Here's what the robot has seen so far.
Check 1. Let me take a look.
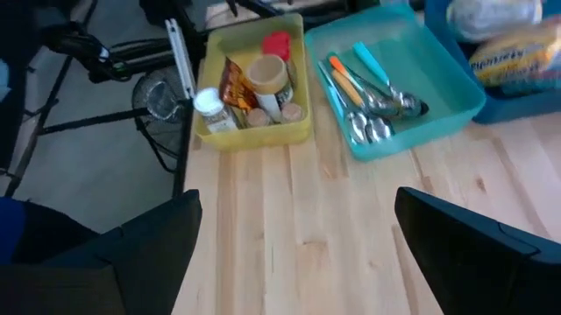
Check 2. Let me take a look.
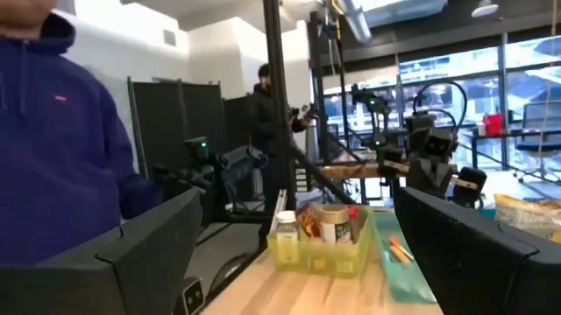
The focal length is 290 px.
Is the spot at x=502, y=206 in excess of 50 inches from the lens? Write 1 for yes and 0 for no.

0

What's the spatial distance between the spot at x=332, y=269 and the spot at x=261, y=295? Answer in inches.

5.5 inches.

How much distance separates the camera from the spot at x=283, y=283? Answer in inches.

20.5 inches.

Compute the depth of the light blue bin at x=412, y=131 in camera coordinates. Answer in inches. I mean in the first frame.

14.9 inches.

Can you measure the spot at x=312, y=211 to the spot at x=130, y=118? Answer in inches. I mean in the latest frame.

103.1 inches.

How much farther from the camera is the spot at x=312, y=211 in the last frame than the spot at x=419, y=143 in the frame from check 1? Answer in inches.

7.5 inches.

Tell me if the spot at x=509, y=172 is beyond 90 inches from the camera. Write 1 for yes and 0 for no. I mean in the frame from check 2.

1

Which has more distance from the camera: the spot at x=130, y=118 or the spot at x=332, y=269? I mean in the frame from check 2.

The spot at x=130, y=118.

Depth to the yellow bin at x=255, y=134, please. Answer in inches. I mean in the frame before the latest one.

17.6 inches.

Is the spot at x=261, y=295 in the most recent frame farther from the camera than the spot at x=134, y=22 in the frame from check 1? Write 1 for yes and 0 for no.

0

